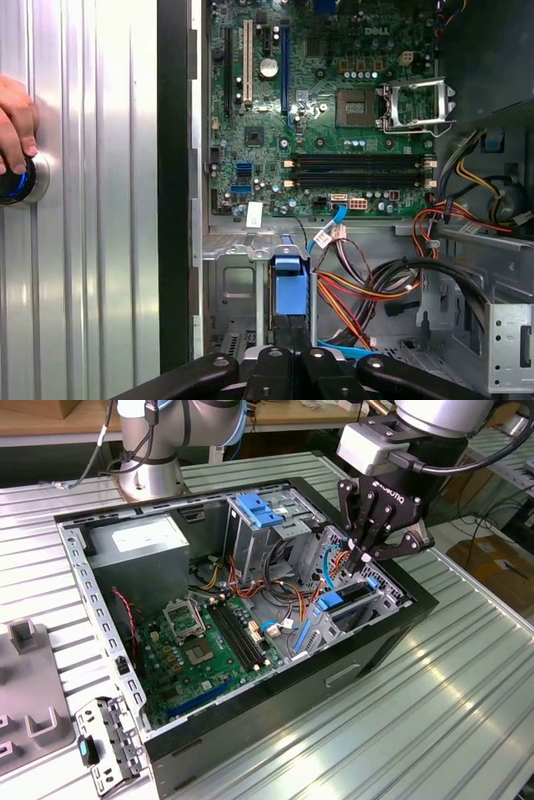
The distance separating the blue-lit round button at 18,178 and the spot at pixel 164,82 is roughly 25.6 centimeters.
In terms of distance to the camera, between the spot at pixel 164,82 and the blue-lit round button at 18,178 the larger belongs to the blue-lit round button at 18,178.
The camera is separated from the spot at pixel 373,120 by 35.5 centimeters.
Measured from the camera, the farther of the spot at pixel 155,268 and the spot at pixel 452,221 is the spot at pixel 155,268.
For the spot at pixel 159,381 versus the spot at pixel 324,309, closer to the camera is the spot at pixel 159,381.
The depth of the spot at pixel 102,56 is 37.6 centimeters.
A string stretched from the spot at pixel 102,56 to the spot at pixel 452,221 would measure 42.1 centimeters.
